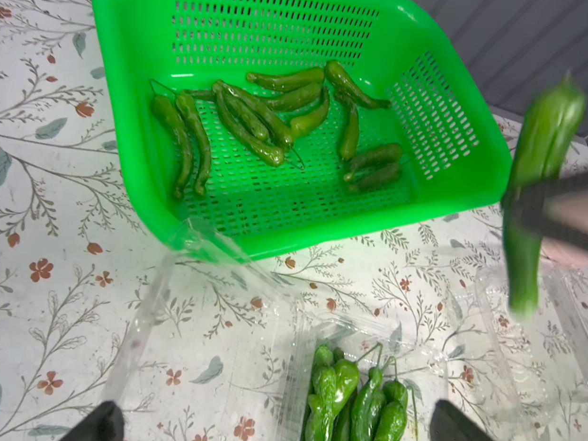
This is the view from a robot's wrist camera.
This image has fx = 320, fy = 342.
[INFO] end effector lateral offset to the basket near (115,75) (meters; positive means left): 0.106
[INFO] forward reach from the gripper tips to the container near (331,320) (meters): 0.178
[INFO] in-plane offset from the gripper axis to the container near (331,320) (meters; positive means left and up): [-0.057, -0.120]
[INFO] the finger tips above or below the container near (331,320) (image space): below
